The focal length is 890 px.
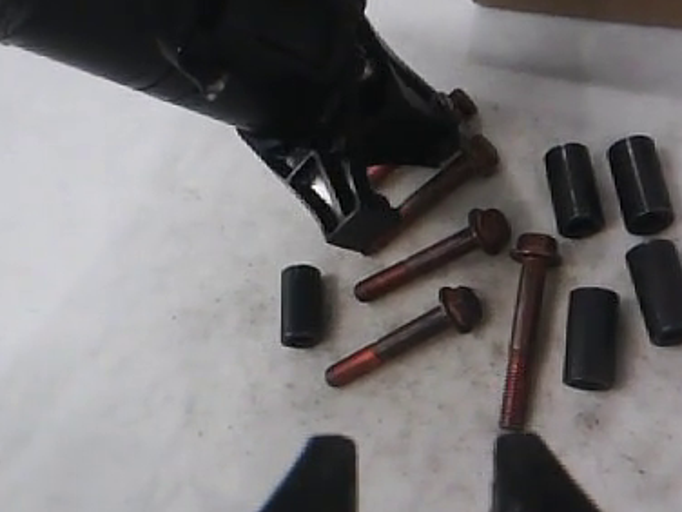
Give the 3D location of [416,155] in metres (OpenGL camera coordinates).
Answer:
(0.032, 0.043, -0.375)

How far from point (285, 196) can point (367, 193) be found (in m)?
0.13

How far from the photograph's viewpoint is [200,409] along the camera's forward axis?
1.377 feet

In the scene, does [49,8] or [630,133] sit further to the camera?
[630,133]

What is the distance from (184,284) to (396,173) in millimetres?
129

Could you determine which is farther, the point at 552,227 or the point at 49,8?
the point at 552,227

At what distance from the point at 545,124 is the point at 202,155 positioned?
200 millimetres

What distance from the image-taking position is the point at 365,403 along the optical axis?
36.7 cm

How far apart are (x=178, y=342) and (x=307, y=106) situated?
172mm

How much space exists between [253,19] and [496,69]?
0.459 feet

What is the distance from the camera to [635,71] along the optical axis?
349 mm

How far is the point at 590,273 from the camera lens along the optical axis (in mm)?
329

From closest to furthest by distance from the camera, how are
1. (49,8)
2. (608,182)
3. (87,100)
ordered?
(49,8) < (608,182) < (87,100)

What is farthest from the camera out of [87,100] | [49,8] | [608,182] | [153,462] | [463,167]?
[87,100]

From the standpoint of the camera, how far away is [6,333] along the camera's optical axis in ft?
1.73

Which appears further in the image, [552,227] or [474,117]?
[474,117]

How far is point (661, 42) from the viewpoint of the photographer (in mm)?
347

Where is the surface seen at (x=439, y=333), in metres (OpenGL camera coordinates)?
(0.039, -0.031, -0.352)

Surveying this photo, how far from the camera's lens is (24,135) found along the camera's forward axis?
23.50 inches

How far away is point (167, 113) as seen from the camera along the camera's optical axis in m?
0.52

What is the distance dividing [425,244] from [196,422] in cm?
13.6

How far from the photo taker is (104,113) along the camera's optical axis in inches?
21.83

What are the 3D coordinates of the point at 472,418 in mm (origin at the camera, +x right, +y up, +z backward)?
(50, -62, -336)
